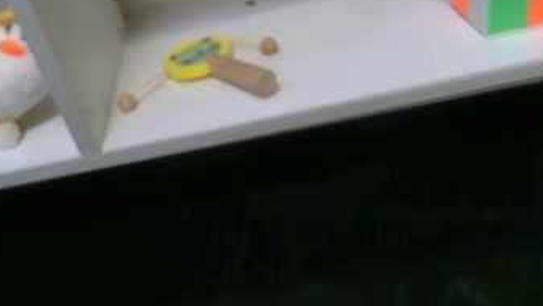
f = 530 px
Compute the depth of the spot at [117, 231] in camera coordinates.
0.382m.
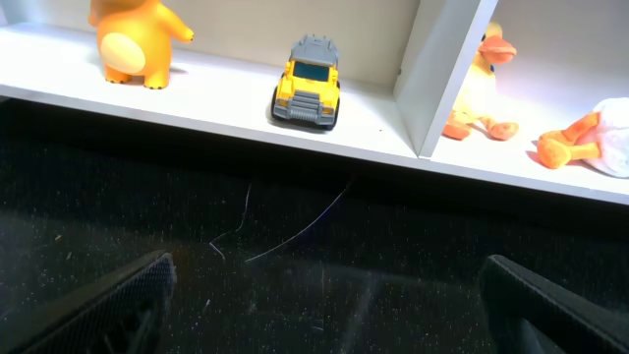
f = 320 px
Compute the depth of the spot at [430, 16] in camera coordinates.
0.335m.
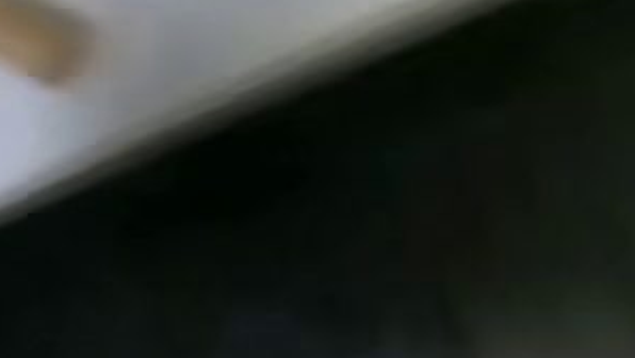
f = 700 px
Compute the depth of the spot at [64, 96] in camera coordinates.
0.194m.
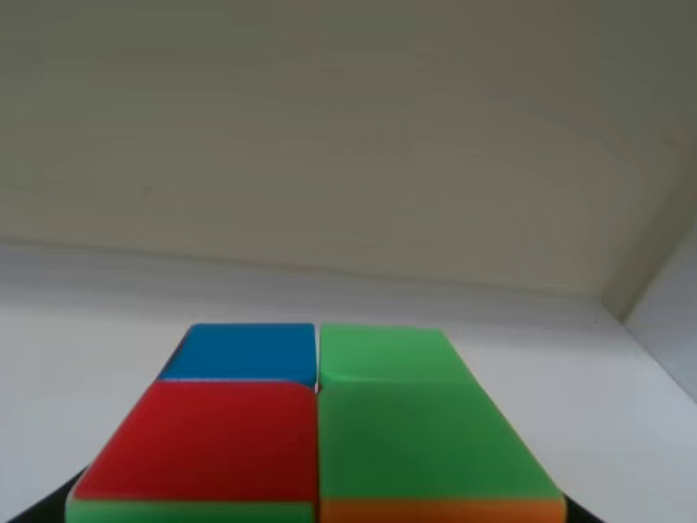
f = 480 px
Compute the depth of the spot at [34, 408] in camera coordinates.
0.194m.
